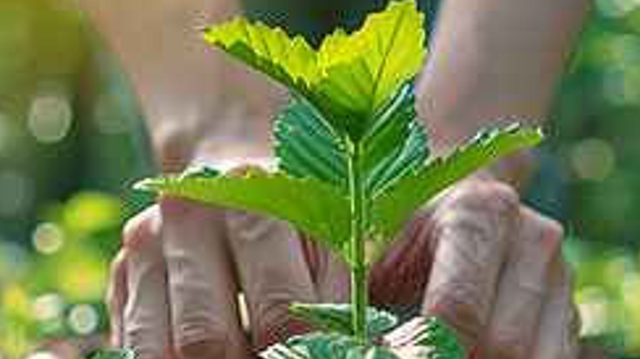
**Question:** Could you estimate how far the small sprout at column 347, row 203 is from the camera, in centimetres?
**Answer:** The depth is 44 cm.

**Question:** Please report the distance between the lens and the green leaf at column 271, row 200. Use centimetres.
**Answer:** The depth is 44 cm.

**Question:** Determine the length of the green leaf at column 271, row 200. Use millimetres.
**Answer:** It comes to about 70 mm.

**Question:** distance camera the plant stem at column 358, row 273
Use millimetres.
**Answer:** Estimated at 453 mm.

